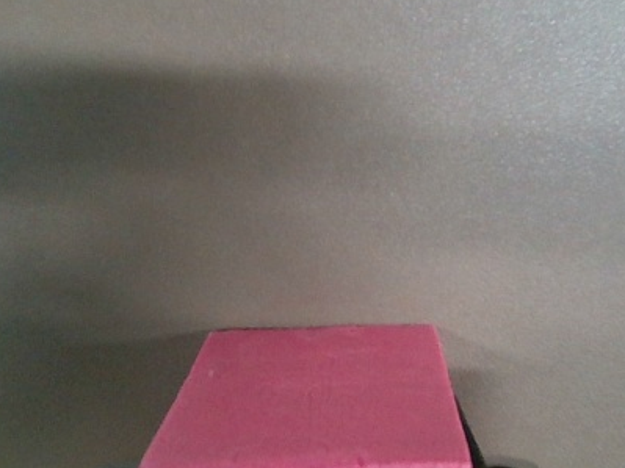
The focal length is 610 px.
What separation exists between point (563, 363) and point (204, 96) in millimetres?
116

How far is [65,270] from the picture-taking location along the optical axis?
0.541ft

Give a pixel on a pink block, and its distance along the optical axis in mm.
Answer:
(304,418), 120 mm

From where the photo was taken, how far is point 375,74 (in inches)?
5.70

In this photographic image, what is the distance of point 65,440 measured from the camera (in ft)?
0.586

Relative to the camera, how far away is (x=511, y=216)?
0.150m

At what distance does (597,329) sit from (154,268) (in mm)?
117

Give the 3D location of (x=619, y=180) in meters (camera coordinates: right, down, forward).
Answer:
(0.077, -0.013, 0.145)

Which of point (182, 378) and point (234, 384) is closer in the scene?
point (234, 384)

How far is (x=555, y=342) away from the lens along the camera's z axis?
15.7cm

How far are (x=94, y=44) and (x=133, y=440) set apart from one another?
0.106 meters

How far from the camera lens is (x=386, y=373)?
5.30 inches

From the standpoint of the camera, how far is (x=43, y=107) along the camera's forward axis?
15.6 cm

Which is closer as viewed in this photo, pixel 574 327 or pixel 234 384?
pixel 234 384

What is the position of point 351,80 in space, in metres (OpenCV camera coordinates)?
(0.010, -0.037, 0.146)

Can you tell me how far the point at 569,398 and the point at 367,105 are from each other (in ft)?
0.314

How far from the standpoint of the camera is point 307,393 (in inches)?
5.09
